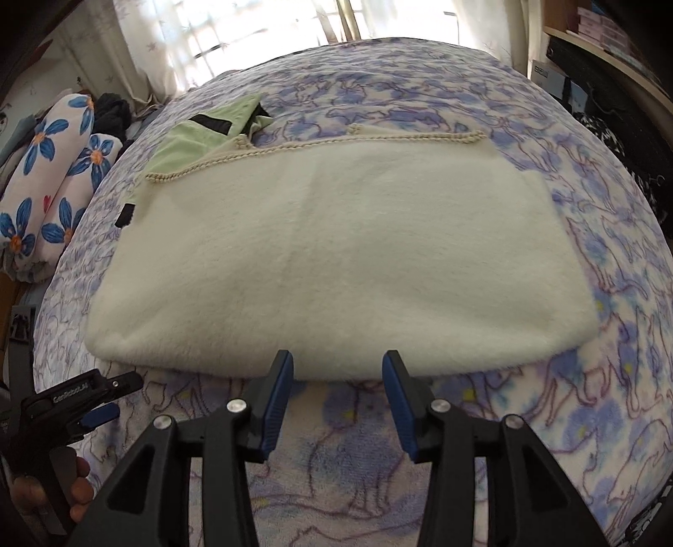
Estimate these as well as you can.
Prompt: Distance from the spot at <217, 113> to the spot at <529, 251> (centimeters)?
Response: 59.8

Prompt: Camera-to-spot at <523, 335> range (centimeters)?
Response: 15.8

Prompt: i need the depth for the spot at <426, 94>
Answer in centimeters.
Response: 37.6

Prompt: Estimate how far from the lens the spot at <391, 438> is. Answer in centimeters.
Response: 15.8

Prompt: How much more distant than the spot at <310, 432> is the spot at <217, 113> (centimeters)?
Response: 24.5

